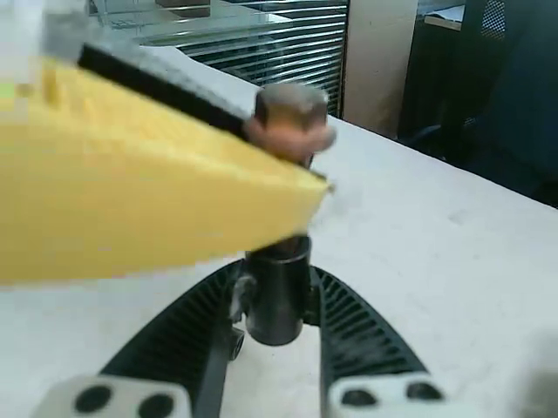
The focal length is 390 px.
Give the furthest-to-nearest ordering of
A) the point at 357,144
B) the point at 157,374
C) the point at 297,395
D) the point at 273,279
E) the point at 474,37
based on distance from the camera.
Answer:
1. the point at 474,37
2. the point at 357,144
3. the point at 297,395
4. the point at 273,279
5. the point at 157,374

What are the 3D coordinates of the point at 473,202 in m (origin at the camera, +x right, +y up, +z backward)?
(0.190, 0.007, -0.403)

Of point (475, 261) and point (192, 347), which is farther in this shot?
point (475, 261)

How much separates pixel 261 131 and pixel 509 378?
24.6 cm

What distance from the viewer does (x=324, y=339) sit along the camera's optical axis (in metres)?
0.10

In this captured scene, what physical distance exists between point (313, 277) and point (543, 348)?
8.96 inches

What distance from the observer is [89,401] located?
0.07 metres

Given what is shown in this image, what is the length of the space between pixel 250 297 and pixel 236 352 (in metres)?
0.13

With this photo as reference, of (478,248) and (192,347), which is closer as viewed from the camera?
(192,347)

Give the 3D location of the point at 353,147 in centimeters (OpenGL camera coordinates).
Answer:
(8.1, 7.6, -48.2)

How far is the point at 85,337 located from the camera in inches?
9.41

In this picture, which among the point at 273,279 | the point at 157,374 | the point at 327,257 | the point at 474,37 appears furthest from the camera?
the point at 474,37

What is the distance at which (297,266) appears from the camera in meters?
0.11

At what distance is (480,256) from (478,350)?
0.10 metres

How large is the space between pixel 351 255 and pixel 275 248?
0.22 metres

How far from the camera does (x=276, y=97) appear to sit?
8.5cm

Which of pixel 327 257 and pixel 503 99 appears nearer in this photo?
pixel 327 257

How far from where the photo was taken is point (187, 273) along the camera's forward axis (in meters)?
0.29

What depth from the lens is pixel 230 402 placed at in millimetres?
218

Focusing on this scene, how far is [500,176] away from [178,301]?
621 mm

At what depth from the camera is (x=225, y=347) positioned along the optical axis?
10.5cm

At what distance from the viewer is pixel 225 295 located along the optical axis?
0.11m

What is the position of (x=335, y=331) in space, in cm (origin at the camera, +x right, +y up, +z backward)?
(1.2, -3.0, -9.8)
